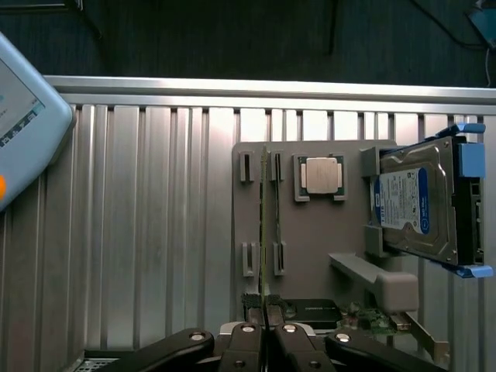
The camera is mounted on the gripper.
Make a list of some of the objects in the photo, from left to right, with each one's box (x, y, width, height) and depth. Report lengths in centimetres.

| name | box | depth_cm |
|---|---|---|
| light blue tablet device | [0, 33, 74, 179] | 34.0 |
| gray plastic tray | [232, 140, 164, 165] | 37.6 |
| green circuit board | [338, 306, 71, 30] | 31.7 |

